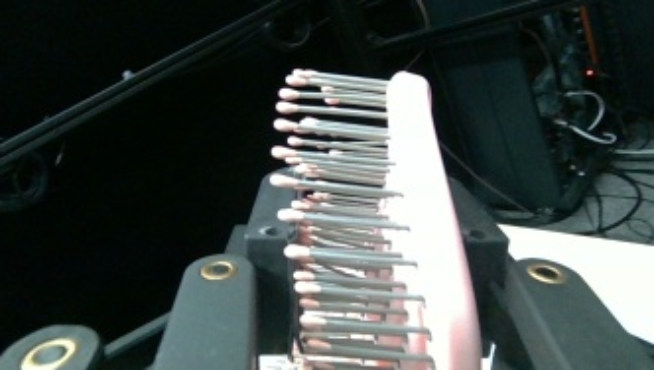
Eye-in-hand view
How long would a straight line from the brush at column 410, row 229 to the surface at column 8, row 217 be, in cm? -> 103.8cm
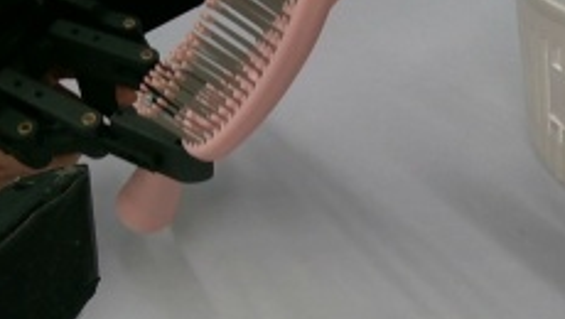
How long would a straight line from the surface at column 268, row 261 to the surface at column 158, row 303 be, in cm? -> 6.1cm
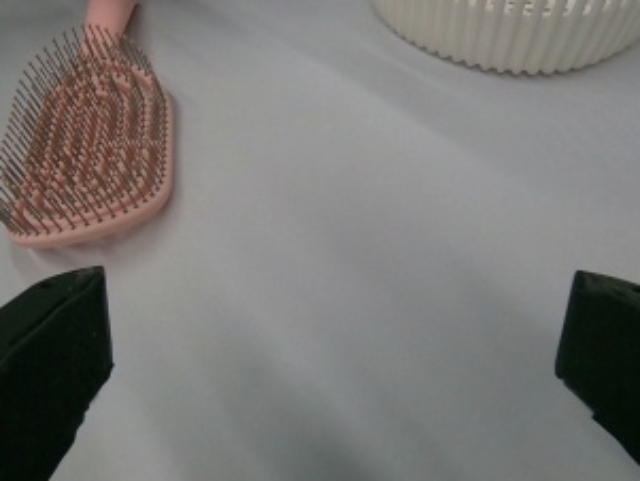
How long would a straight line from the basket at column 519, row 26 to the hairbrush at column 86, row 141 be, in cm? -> 20.2cm
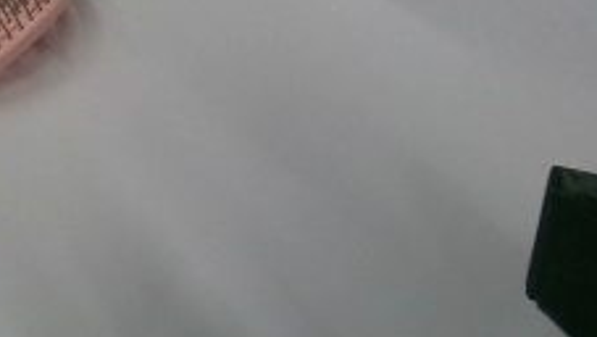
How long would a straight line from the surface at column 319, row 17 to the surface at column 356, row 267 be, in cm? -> 9.5cm
